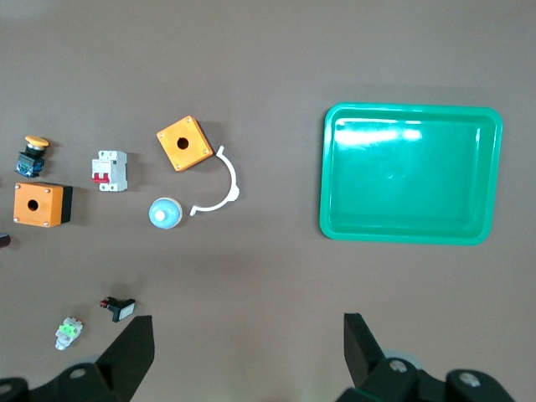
Moving the breaker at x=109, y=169 away from the photo's centre by pulling: which side is the puller on, right or left?
Left.
If a slot were just wide enough for the breaker to pass through, could the green tray at x=410, y=169 pass through it too?
No.
If each were laid down on its own shelf, which would need the longer shelf, the breaker or the green tray at x=410, y=169?
The green tray.
